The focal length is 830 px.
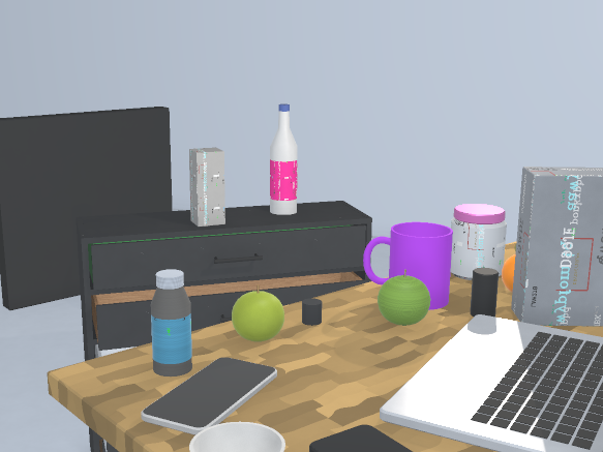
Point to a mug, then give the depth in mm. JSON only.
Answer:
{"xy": [418, 257], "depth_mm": 1106}

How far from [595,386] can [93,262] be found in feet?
4.750

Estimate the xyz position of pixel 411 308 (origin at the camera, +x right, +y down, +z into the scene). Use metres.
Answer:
(0.137, 0.104, 1.037)

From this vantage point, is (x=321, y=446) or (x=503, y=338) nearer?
(x=321, y=446)

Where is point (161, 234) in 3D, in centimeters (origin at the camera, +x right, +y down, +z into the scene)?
(-35.6, 2.1, 210.5)

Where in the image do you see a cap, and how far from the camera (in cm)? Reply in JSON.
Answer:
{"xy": [311, 311], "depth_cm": 106.0}

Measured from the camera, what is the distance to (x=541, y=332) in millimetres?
1015

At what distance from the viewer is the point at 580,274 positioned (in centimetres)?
105.5

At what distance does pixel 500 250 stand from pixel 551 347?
0.291 m

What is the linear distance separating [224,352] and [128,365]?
4.46 inches

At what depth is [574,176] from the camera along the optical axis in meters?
1.024

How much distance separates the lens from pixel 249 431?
749 mm

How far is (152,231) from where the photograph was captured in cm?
211.9

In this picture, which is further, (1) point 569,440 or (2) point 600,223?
(2) point 600,223

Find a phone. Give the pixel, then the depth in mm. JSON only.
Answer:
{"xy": [209, 395], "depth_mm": 849}

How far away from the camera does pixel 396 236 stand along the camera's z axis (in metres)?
1.120

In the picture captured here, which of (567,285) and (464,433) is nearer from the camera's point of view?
(464,433)

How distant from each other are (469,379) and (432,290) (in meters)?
0.246

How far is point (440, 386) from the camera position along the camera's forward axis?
0.868 metres

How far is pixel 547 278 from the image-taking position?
105.7 centimetres

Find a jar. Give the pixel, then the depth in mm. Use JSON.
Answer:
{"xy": [477, 239], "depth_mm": 1228}
